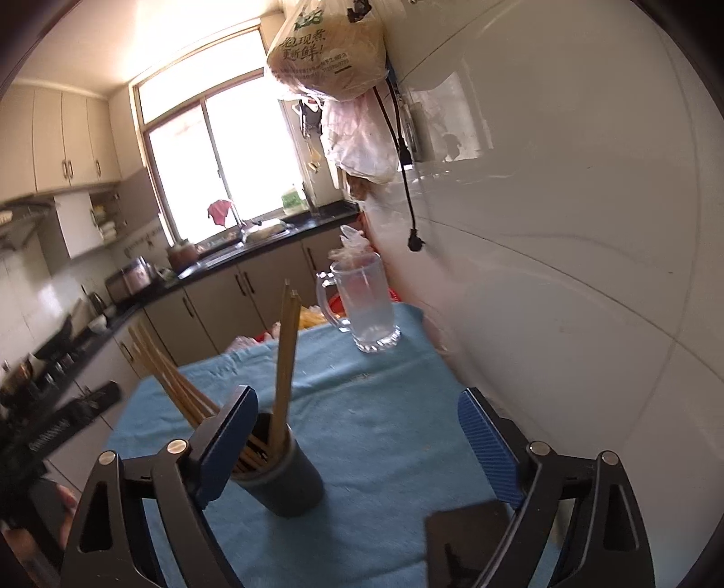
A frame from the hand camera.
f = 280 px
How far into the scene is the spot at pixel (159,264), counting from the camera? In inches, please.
about 67.9 inches
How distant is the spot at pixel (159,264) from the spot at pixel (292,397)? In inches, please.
about 78.8 inches
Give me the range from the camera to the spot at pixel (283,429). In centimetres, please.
about 21.1 centimetres
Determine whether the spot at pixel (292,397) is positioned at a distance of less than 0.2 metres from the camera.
no
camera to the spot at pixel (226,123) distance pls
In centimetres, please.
about 150.6 centimetres
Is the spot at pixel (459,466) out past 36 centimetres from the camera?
no
